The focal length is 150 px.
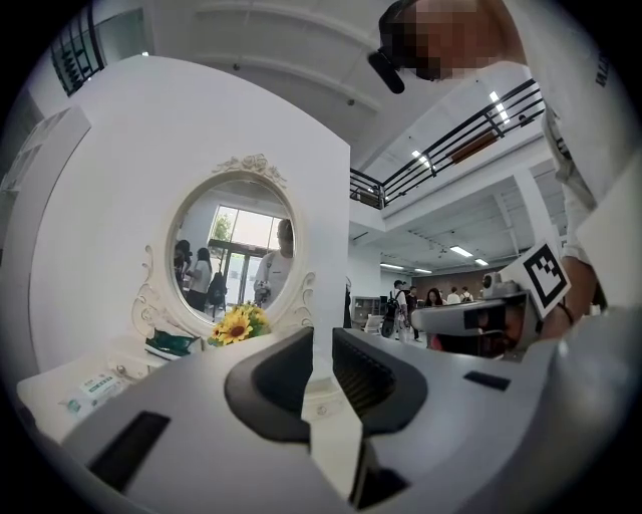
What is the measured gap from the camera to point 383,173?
4.715m

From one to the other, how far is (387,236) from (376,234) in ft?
0.958

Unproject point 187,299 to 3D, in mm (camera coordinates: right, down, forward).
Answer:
(-470, 152, 408)

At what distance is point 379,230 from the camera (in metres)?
2.892

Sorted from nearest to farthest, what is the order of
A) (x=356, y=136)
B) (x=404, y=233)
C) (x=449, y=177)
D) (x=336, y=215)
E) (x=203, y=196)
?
1. (x=203, y=196)
2. (x=336, y=215)
3. (x=449, y=177)
4. (x=404, y=233)
5. (x=356, y=136)

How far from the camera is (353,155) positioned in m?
4.461

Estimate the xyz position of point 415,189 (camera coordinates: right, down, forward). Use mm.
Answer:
(1622, -1172, 2295)

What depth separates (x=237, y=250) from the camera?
20.47 inches

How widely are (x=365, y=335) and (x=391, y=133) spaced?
497.9cm

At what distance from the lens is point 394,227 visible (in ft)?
9.008

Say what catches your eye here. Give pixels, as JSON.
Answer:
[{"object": "oval mirror", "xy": [234, 265]}]

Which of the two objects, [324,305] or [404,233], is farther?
[404,233]

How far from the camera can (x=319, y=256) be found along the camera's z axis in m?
0.629

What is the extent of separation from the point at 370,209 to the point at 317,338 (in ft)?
9.157

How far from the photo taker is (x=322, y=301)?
0.601m

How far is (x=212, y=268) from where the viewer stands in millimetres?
471

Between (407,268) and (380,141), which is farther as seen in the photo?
(407,268)

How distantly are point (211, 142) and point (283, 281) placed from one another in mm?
693
